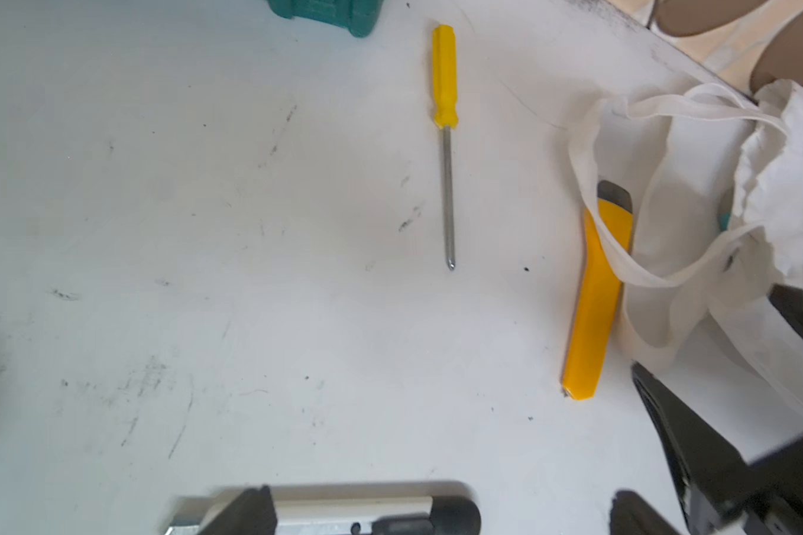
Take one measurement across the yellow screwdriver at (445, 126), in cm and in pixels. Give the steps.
Real span ≈ 16.3 cm
Opposite edges: (442, 25), (451, 270)
Span in pixels = √((451 - 442)² + (270 - 25)²) = 245 px
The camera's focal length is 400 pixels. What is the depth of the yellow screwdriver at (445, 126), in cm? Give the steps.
Depth = focal length · real span / span in pixels = 400 · 16.3 / 245 = 26.6 cm
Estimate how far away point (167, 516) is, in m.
0.196
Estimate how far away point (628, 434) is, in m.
0.286
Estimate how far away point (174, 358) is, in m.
0.208
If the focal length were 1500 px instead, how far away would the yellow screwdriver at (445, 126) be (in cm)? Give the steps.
Depth = focal length · real span / span in pixels = 1500 · 16.3 / 245 = 99.8 cm
